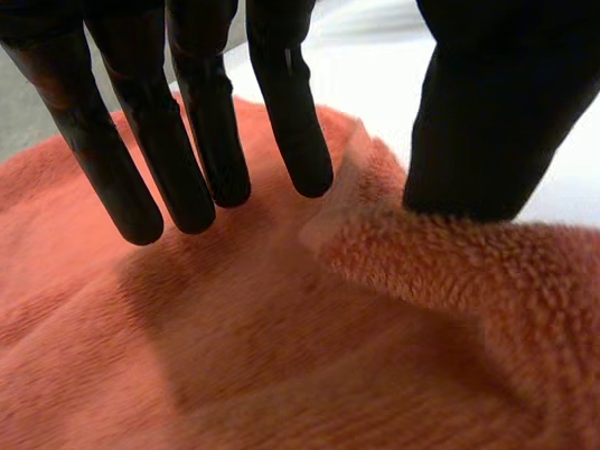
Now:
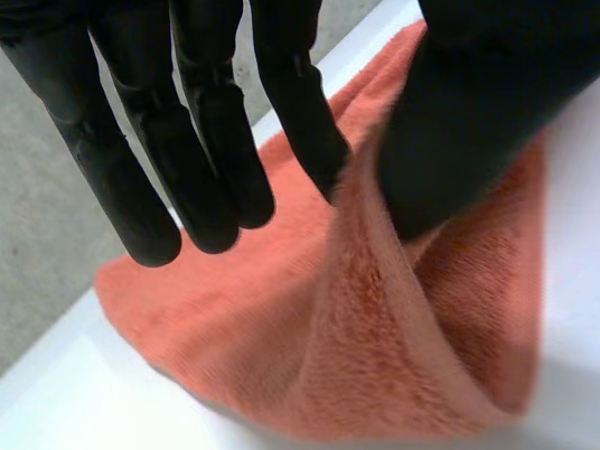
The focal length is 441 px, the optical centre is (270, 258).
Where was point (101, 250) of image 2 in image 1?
[22, 143]
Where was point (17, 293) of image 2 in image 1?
out of view
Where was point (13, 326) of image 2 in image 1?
out of view
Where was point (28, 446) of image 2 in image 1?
out of view
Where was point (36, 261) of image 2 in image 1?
out of view
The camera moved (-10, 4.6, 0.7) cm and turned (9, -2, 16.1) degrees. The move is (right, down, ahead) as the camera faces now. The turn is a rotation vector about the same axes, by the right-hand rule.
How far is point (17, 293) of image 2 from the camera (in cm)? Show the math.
Same point in image 1: out of view, so can't triangulate
Depth ~ 56.3 cm
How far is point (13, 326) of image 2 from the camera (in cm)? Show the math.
Same point in image 1: out of view, so can't triangulate
Depth ~ 56.4 cm
